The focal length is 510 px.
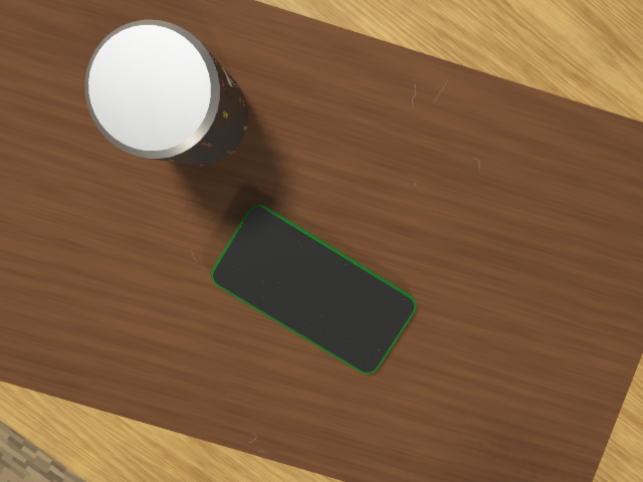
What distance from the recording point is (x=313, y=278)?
38.6 centimetres

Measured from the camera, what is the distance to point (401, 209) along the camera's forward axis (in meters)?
0.388

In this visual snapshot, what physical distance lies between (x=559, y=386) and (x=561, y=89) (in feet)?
0.754

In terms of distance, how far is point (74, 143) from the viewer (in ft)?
1.262

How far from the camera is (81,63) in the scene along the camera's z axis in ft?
1.240

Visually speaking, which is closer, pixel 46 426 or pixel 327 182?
pixel 327 182

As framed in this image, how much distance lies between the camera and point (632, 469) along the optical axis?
0.411 meters

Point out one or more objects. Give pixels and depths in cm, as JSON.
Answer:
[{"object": "can", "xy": [164, 95], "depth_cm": 27.3}, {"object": "phone", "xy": [312, 289], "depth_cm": 38.7}]

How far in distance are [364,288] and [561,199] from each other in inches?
6.49

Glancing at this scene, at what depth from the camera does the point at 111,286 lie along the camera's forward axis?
0.397 meters

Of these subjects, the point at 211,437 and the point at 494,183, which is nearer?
the point at 494,183

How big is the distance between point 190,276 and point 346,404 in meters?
0.160

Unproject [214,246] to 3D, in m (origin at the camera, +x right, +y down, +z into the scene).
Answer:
(-0.083, 0.004, 0.393)

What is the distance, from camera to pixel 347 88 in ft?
1.241

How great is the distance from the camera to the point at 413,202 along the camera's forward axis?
0.387 meters

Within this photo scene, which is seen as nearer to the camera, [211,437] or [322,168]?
[322,168]

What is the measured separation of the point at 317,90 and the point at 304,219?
0.097 meters

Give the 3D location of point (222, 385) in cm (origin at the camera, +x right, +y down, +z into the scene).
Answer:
(-7.9, 11.6, 40.5)
